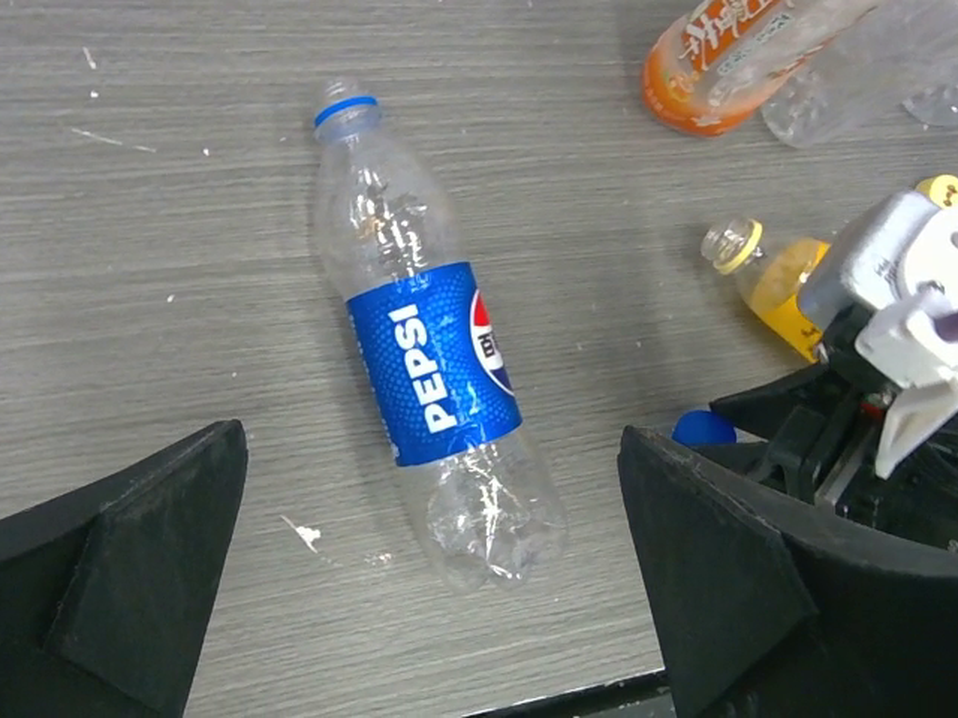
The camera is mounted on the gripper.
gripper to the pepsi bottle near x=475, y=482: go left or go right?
right
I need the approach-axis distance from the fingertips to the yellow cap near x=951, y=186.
about 25.2 cm
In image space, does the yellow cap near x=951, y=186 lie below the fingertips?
no
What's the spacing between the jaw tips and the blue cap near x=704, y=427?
about 22.0 cm
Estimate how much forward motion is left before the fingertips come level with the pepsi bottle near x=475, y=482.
about 5.4 cm
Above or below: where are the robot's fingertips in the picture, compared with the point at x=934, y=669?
above
